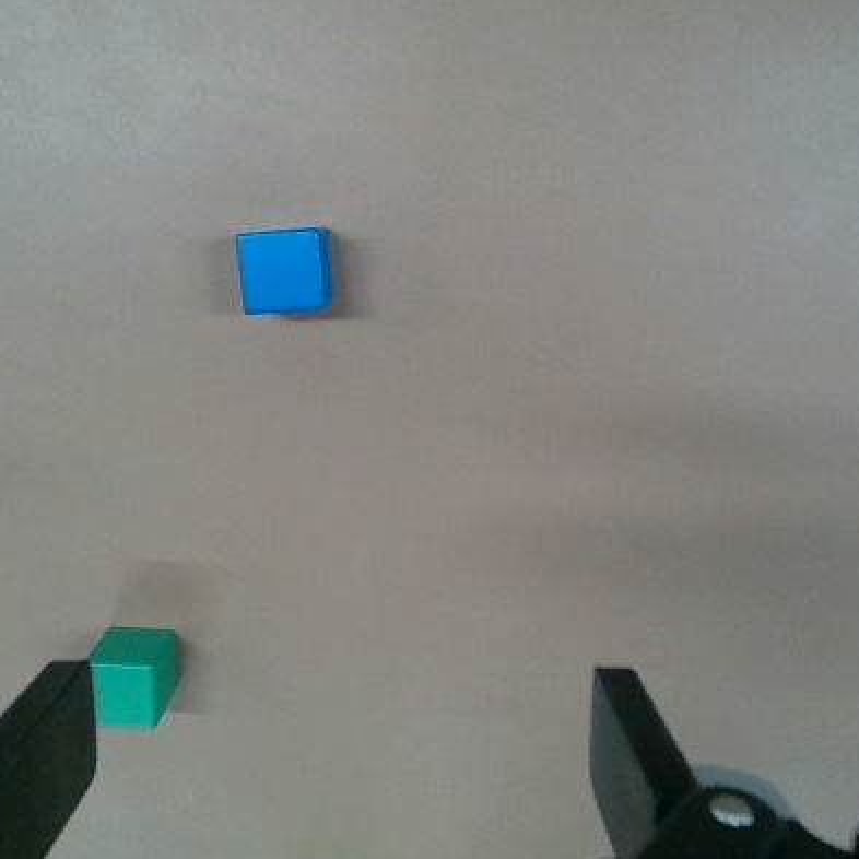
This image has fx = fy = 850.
How should I move — left/right, up/down — so the gripper aims at the saturated blue block near 283,265 in meters? Answer in JSON. Count left and down as positive. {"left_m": 0.061, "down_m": -0.087}
how far till the fingertips are even with the saturated blue block near 283,265
Use meters. Answer in JSON. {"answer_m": 0.358}
